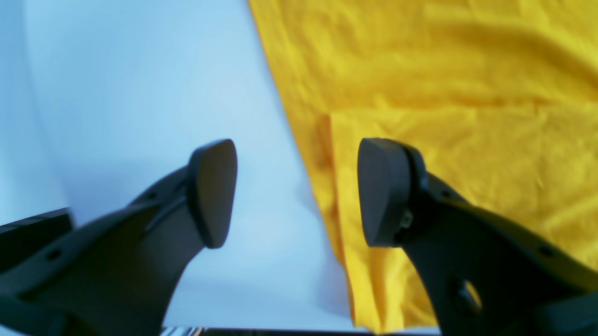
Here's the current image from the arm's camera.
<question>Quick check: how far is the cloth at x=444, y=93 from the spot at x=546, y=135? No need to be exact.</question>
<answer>That's roughly 3 inches.</answer>
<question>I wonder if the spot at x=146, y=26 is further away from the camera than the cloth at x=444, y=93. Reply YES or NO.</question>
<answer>YES</answer>
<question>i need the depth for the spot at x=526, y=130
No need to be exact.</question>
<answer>Estimated at 7 inches.</answer>
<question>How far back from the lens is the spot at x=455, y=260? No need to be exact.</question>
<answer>Around 3 inches.</answer>
